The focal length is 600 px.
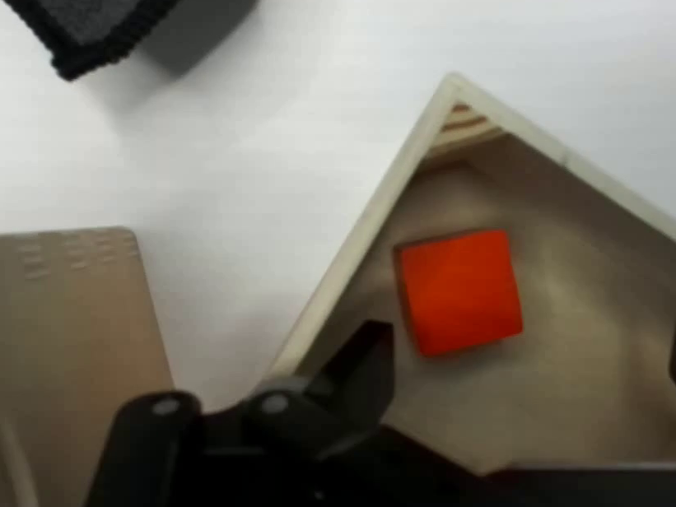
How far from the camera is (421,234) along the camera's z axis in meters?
0.190

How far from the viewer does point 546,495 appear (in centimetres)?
8.3

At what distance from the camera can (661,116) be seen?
0.620 feet

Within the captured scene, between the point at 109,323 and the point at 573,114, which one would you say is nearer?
the point at 109,323

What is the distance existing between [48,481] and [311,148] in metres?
0.114

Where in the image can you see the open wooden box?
[365,222]

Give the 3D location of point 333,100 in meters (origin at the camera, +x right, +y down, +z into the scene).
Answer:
(-0.001, -0.047, 0.188)

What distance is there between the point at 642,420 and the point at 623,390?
0.042 feet

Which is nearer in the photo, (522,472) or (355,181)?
(522,472)

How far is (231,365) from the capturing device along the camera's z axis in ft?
0.634

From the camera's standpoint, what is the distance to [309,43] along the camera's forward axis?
18.7 centimetres

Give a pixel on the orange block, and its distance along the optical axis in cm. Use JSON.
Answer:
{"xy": [459, 292], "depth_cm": 17.4}

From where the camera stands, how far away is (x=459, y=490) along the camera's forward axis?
8.0 centimetres

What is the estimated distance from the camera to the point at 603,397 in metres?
0.194

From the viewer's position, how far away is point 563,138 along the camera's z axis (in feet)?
0.621

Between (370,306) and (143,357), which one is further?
(370,306)

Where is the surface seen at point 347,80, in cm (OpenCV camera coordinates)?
(0.3, -5.3, 18.8)

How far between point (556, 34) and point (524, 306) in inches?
3.47

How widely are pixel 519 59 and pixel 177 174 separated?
112mm
